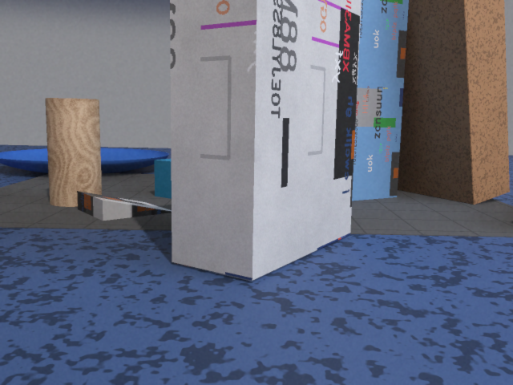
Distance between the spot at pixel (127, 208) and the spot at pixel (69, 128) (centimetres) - 8.1 centimeters
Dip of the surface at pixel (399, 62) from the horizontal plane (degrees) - 90 deg
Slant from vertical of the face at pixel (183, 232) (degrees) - 0 deg
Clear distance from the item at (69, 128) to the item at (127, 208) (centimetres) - 1.1 centimeters
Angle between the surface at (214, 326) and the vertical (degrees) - 90 deg
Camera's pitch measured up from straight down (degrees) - 81 deg
